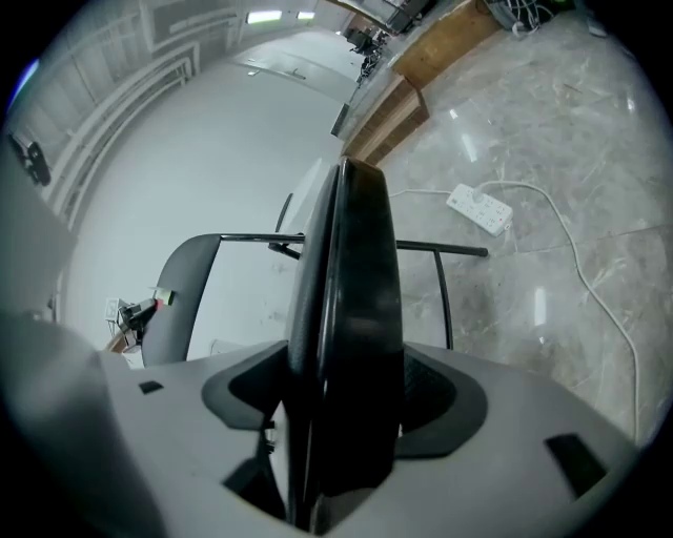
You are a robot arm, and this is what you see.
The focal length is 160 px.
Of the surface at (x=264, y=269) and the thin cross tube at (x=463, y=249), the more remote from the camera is the surface at (x=264, y=269).
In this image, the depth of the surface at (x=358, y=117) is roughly 1.314 meters.
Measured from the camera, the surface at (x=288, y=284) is 1.230 meters away.
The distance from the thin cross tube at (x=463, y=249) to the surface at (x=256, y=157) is 1.694 meters.
